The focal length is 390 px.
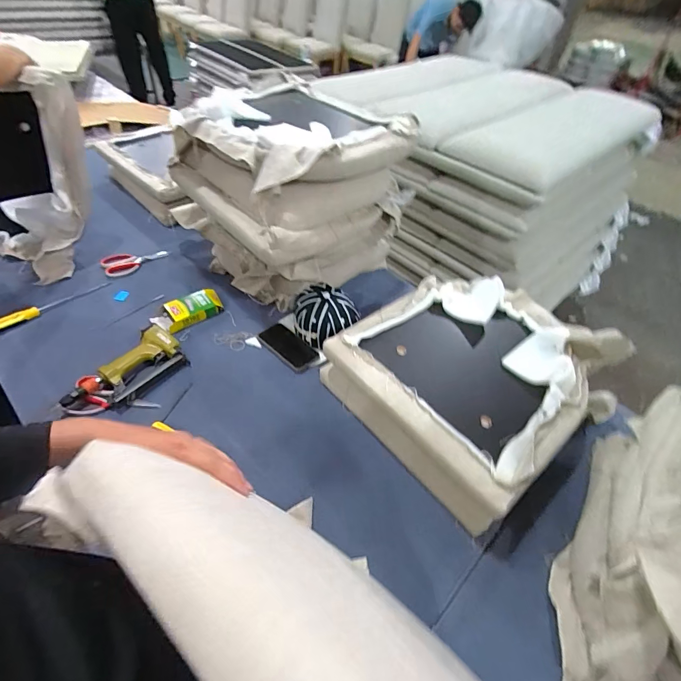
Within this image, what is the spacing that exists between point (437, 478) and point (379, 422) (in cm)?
16.0

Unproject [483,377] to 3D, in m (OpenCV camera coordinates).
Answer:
(0.308, 0.080, 0.838)

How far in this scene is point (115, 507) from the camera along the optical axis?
0.311 meters

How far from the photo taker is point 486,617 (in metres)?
0.624

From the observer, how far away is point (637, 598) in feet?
1.547

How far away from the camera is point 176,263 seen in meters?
1.210

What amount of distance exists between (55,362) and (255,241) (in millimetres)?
592

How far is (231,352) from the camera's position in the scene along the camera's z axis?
966 mm

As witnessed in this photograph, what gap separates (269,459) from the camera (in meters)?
0.797

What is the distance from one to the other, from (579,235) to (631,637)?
1.738 meters

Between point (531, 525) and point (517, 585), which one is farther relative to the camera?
point (531, 525)

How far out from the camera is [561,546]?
70.1cm

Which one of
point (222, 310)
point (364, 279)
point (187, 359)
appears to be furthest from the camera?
point (364, 279)

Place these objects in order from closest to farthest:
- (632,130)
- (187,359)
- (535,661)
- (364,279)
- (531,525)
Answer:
1. (535,661)
2. (531,525)
3. (187,359)
4. (364,279)
5. (632,130)

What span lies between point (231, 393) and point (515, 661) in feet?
2.278

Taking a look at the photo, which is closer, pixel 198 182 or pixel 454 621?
pixel 454 621

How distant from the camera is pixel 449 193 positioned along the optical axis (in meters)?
1.451

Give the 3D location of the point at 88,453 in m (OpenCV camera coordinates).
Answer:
(-0.227, 0.102, 0.351)

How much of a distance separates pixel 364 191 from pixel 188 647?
903 millimetres

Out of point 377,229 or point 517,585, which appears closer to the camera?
point 517,585

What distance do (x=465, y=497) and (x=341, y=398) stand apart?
1.058 feet

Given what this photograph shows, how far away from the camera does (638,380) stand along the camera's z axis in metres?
2.165

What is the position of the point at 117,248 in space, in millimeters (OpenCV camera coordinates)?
(-701, -288, 1219)
